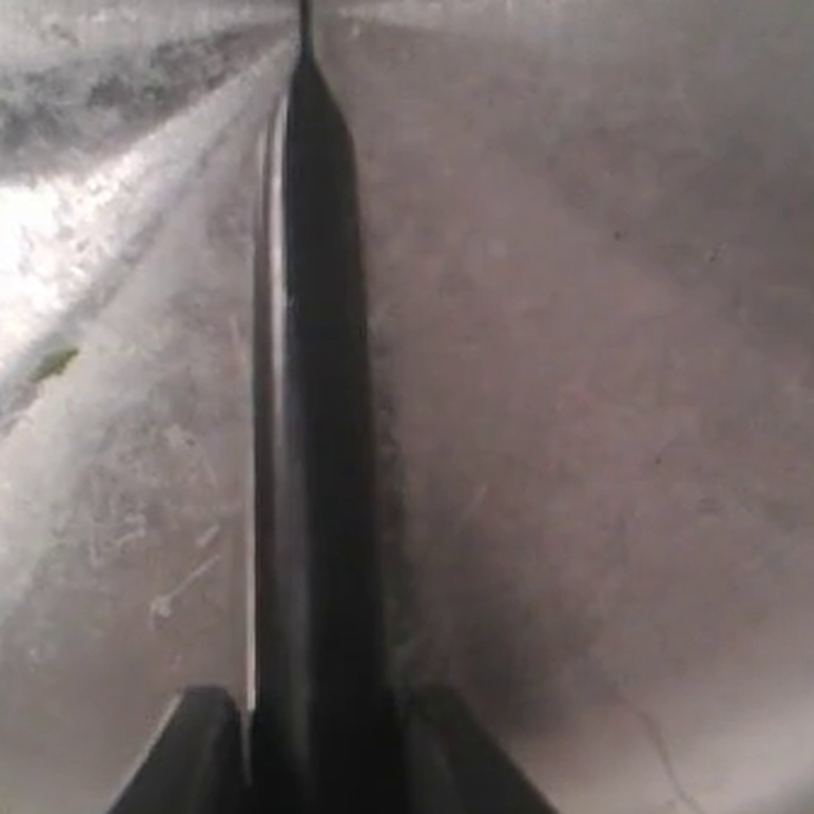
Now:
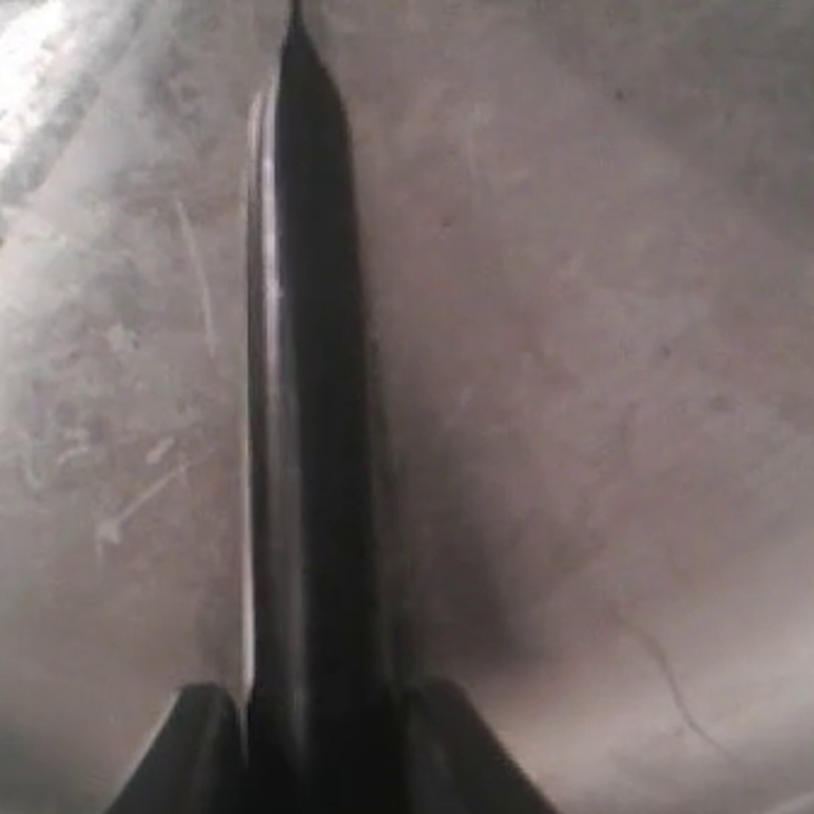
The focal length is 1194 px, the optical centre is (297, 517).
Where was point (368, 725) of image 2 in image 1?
on the gripper
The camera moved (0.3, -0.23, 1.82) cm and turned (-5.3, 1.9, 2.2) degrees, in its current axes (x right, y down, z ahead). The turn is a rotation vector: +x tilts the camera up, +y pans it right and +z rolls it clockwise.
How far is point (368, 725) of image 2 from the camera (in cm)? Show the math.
Same point in image 1: it moves with the camera, so can't triangulate
Depth ≈ 11.0 cm
